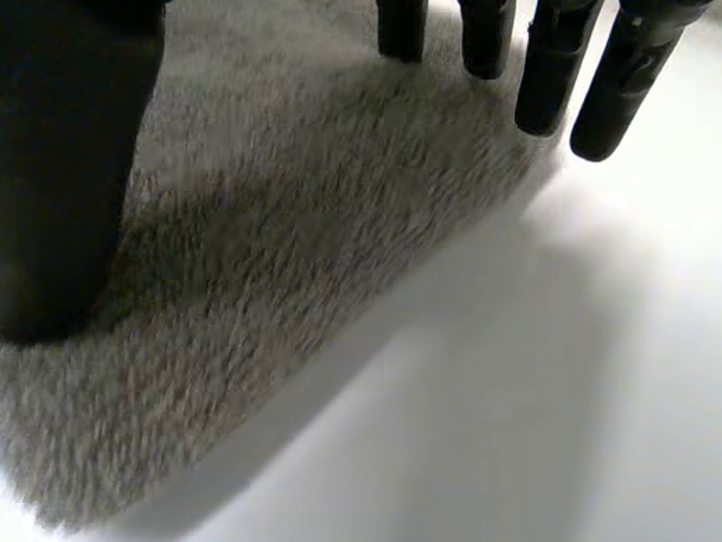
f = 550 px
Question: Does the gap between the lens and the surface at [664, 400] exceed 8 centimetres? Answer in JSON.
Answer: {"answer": true}

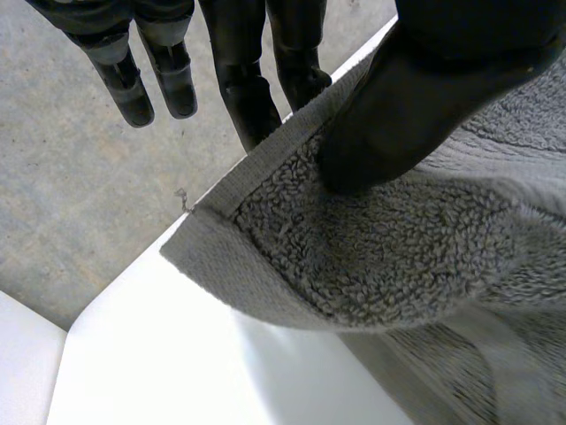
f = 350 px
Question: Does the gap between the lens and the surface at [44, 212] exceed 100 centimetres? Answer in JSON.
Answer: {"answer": false}

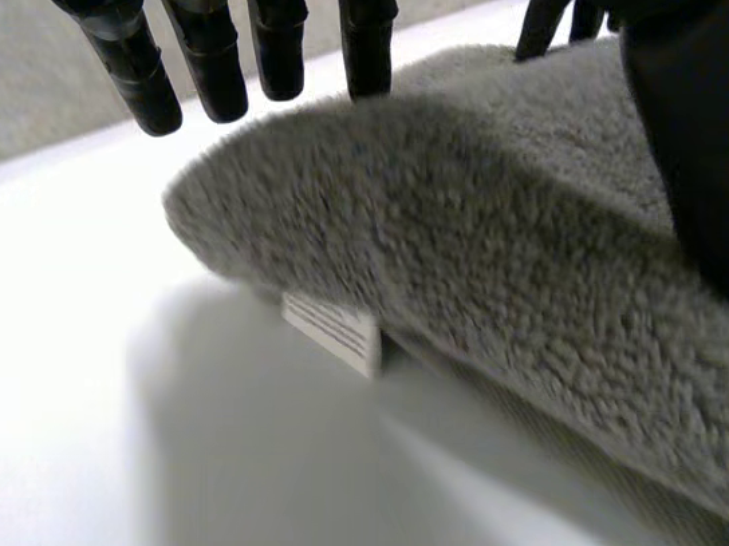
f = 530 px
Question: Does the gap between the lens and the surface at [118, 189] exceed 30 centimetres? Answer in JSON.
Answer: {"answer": true}

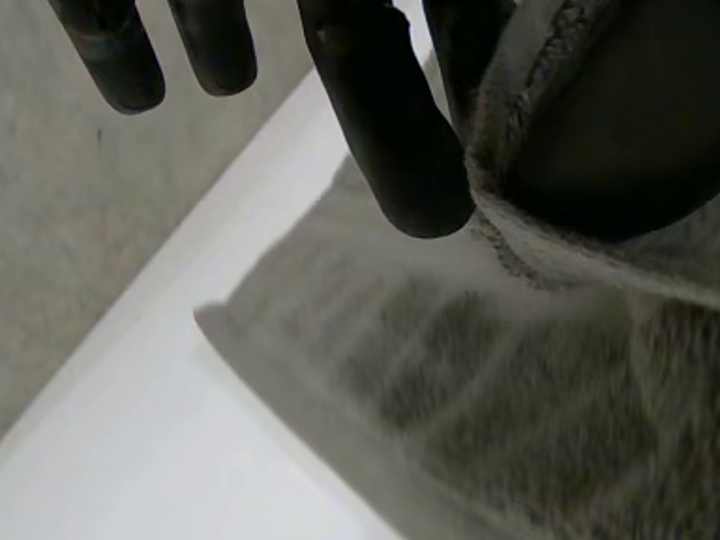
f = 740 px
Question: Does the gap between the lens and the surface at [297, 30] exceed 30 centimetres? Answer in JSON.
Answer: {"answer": true}

